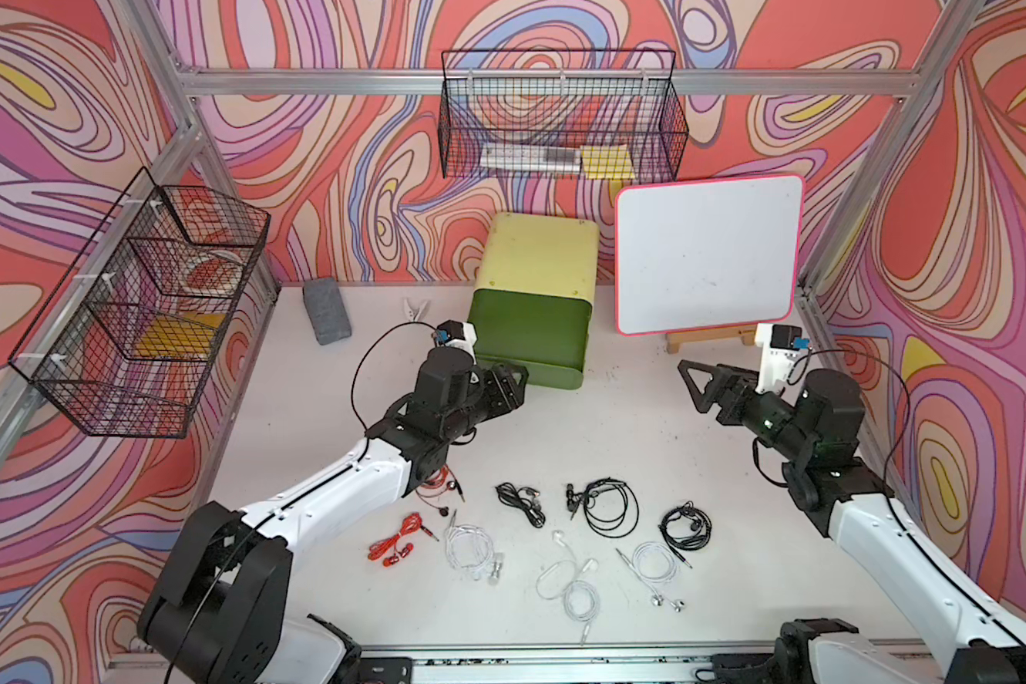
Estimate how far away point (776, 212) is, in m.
1.02
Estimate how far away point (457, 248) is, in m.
1.20
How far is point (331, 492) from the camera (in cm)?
52.2
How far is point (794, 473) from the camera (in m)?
0.63
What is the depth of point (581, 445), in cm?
97.8
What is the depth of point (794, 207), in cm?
102.0
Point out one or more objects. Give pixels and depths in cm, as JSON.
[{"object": "red earphones bundled", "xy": [412, 522], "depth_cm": 88.4}, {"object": "yellow pink drawer cabinet", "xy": [528, 252], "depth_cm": 97.3}, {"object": "grey felt eraser block", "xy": [323, 298], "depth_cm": 116.6}, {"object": "pink framed whiteboard", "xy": [701, 254], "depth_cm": 102.7}, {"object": "white plastic clip", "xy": [412, 316], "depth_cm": 114.4}]
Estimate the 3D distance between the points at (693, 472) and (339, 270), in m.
0.83
